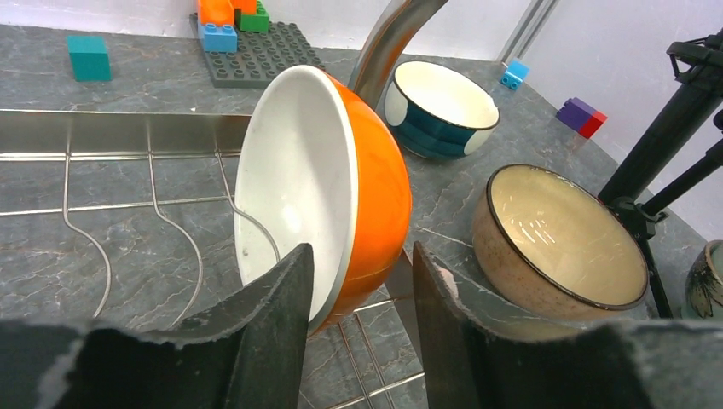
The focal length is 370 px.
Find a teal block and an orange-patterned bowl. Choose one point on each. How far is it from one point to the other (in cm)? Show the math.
Teal block: pixel (86, 47), depth ≈ 29.2 cm
Orange-patterned bowl: pixel (322, 181), depth ≈ 18.0 cm
Offset in the image plane ≈ 23.4 cm
Depth offset = 29.2 - 18.0 = 11.2 cm
Distance = √(offset in the image plane² + depth offset²) = √(23.4² + 11.2²) = 25.9 cm
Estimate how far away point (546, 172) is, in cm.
31.1
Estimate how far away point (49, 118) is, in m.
0.23
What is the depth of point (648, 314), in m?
0.33
